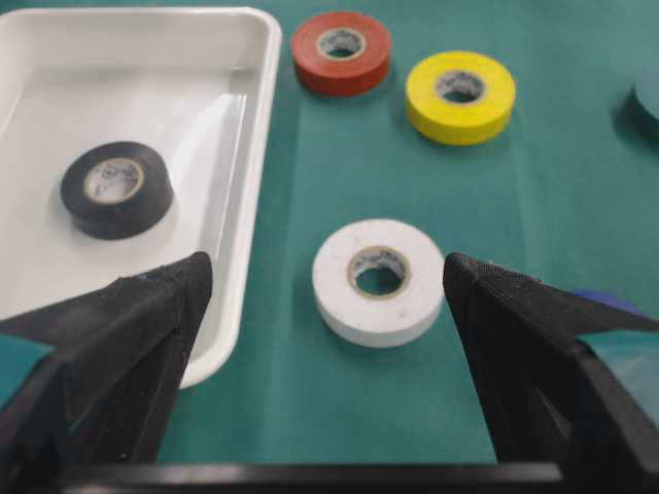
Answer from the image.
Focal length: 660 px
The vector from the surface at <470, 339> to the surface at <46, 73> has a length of 460 mm.
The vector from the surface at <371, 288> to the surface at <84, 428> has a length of 272 mm.
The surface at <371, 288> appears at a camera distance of 386 mm.
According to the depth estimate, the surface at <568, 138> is 447 mm from the camera.
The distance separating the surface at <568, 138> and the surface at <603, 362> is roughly 388 mm.
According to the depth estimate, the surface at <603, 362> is 93 mm from the camera.
